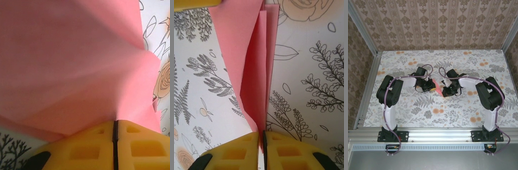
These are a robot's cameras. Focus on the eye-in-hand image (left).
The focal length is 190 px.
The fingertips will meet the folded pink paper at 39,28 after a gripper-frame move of 1 in left, 2 in up and 1 in back.
